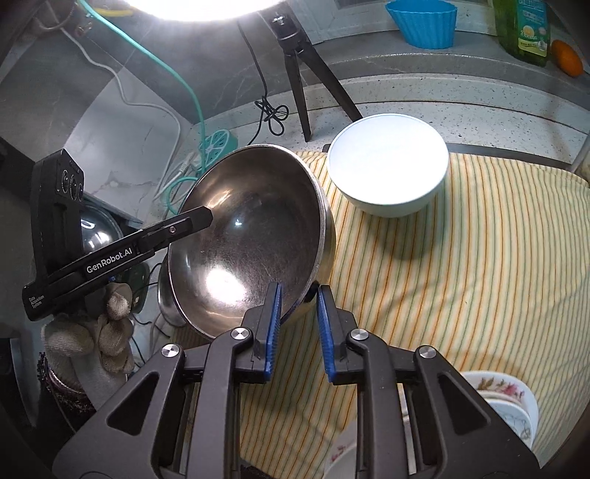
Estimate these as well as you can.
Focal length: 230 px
Judging from the image, how far is the point at (312, 65) from the white bowl at (387, 166)?
about 0.159 meters
How far from the camera would you say the white bowl at (387, 166) is?
about 0.170 meters
Which object, the point at (312, 65) or the point at (471, 296), has more distance to the camera?
the point at (312, 65)
Which is at a greater distance from the camera, the point at (351, 172) or the point at (249, 321)?
the point at (351, 172)
Find the depth of the point at (253, 269).
about 0.170 meters
Please tell me the depth of the point at (465, 321) as seen from the camera.
about 0.145 meters
